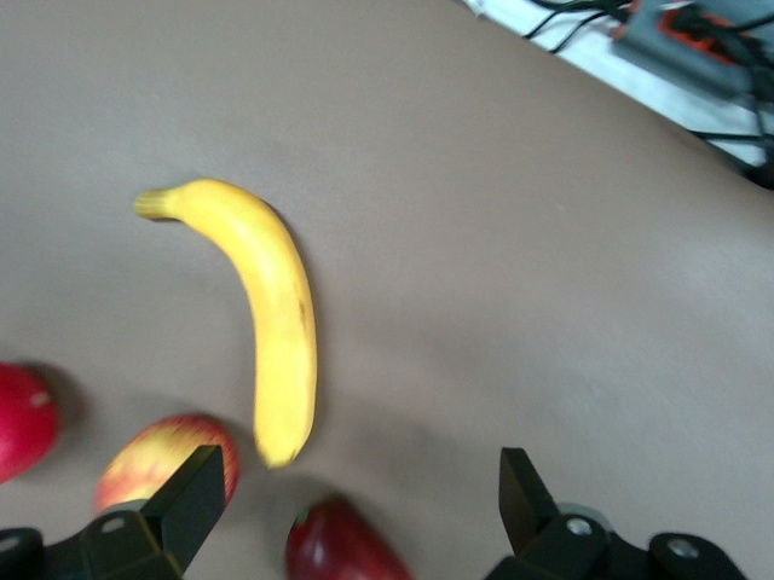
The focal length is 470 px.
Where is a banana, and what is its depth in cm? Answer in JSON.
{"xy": [224, 212], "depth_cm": 27.2}
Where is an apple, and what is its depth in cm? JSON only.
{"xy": [28, 410], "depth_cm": 26.2}
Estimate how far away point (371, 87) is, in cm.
30.4
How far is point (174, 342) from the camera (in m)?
0.305
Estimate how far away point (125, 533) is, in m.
0.101
